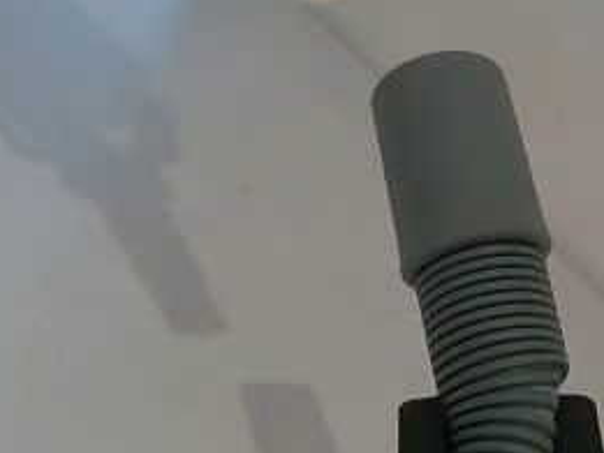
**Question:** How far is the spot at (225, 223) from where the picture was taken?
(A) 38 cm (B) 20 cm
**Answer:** A

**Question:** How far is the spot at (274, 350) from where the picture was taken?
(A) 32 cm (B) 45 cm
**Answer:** A

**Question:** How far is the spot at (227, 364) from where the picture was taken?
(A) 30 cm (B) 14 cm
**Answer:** A

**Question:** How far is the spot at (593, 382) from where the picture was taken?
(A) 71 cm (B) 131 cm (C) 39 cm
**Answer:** C

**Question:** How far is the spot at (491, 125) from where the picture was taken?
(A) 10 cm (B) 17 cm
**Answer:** B

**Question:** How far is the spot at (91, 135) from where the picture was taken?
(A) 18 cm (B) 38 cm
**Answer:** B

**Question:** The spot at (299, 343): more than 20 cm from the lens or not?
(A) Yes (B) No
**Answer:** A

